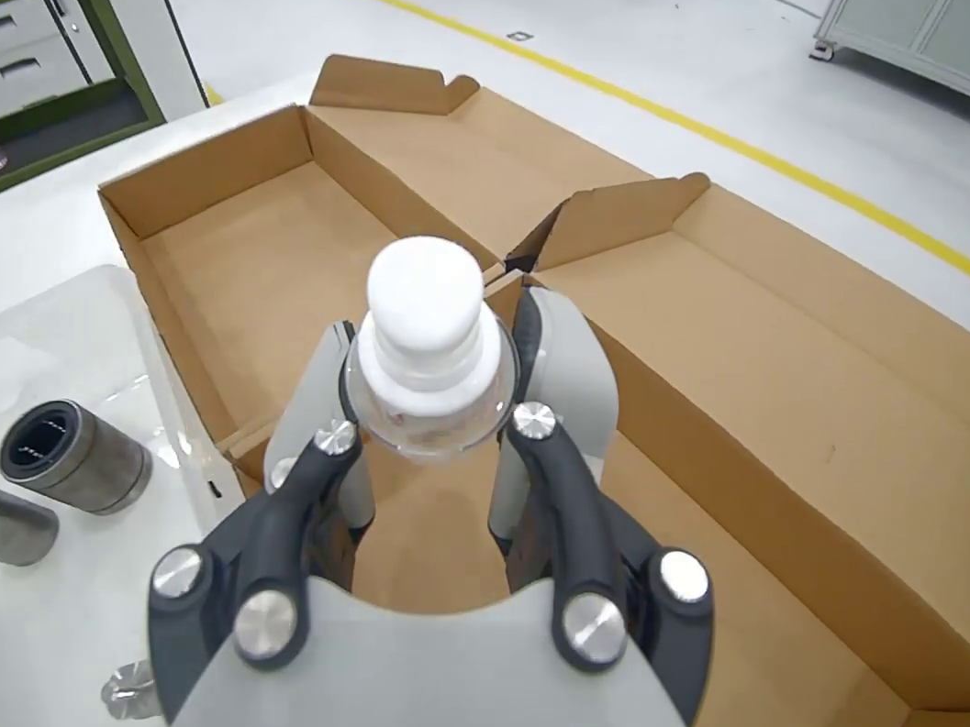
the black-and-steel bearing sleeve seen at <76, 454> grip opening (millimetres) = 55
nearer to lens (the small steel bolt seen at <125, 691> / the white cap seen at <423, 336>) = white cap
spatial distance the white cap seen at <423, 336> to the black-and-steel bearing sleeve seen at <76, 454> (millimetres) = 274
